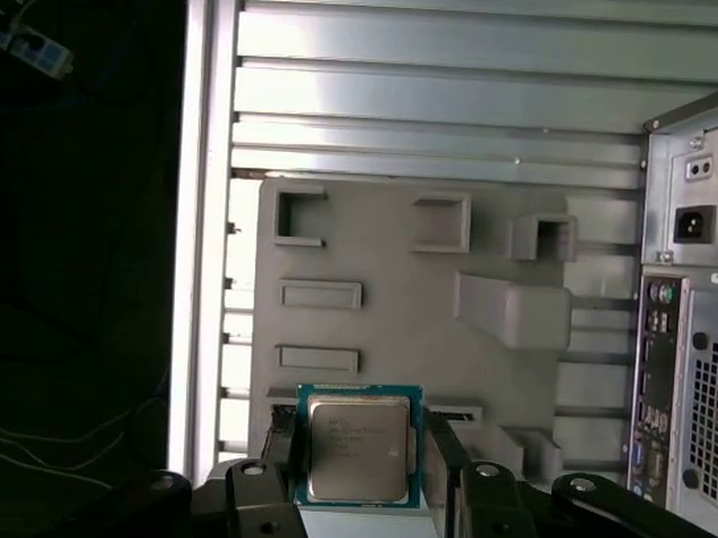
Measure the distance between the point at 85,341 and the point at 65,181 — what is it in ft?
1.239

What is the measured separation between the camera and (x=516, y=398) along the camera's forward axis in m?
0.378

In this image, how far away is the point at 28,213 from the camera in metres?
1.183

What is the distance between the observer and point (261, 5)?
0.372 metres

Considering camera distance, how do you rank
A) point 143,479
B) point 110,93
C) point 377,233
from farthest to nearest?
point 110,93 → point 377,233 → point 143,479

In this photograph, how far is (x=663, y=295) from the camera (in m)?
0.347

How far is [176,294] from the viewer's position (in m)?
0.373

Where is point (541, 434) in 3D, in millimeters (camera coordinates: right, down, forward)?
(128, 116, 372)

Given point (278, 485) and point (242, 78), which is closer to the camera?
point (278, 485)

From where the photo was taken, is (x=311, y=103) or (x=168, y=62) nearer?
(x=311, y=103)

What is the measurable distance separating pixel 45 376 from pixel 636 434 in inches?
49.88

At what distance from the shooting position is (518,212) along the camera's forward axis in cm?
37.4

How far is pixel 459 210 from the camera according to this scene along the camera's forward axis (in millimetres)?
341

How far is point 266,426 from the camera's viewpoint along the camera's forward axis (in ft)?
1.220

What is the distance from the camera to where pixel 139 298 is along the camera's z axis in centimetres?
120.7

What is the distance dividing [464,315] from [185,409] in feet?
0.688

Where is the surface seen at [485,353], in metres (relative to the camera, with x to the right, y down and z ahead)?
(0.090, 0.060, 0.376)

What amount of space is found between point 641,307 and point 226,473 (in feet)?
1.118

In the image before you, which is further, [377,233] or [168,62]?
[168,62]

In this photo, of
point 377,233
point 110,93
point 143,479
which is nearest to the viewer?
point 143,479

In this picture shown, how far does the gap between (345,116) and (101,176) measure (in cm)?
101.2

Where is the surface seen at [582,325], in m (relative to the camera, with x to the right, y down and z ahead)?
(0.161, 0.041, 0.384)

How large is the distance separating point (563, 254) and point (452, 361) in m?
0.105
